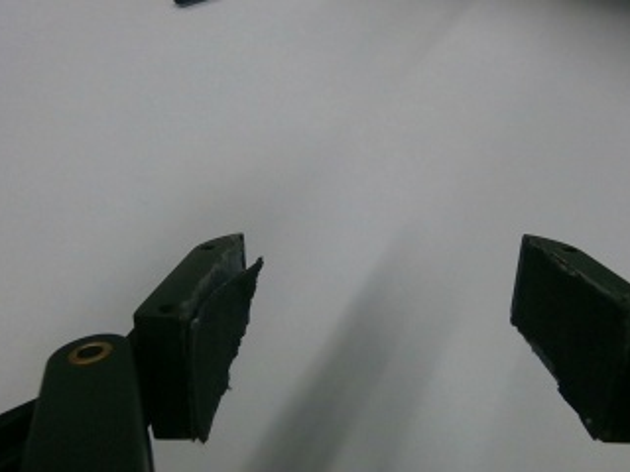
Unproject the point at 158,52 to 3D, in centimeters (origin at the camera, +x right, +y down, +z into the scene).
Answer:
(-8.3, -9.8, 23.3)

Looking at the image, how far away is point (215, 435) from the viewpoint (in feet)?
0.479

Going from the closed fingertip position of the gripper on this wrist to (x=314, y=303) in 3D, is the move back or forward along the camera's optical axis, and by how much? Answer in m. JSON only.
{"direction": "forward", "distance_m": 0.058}

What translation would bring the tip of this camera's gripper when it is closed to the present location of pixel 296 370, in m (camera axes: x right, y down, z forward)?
(-0.024, 0.042, 0.045)

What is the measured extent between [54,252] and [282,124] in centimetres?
11.3

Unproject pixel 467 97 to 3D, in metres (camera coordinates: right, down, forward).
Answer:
(0.085, -0.078, 0.233)

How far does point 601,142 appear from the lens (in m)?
0.223

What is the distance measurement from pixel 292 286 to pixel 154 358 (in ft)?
0.345

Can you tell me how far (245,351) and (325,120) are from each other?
0.394 feet

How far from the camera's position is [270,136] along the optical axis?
0.210 m

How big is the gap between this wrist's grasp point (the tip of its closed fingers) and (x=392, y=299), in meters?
0.065

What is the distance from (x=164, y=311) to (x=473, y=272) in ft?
0.474

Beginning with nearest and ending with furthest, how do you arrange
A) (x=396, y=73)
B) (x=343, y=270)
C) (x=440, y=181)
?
(x=343, y=270) → (x=440, y=181) → (x=396, y=73)

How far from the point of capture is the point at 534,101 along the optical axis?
0.235 meters

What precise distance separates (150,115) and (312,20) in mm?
113

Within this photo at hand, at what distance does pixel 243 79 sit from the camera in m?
0.227

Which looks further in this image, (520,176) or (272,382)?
(520,176)

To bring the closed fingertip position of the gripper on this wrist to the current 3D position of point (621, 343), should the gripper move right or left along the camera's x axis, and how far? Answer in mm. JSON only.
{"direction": "right", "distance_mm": 32}

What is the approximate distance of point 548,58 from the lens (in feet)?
0.834

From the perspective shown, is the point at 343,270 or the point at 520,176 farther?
the point at 520,176

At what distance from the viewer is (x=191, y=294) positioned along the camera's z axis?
0.074 m

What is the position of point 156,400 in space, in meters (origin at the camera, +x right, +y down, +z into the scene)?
(-0.026, 0.027, 0.071)

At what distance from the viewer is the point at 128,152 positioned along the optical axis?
0.658 ft

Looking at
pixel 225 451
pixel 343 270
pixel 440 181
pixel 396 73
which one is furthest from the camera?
pixel 396 73

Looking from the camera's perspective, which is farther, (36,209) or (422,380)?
(36,209)

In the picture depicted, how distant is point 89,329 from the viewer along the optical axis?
0.530ft

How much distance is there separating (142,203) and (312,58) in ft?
0.403
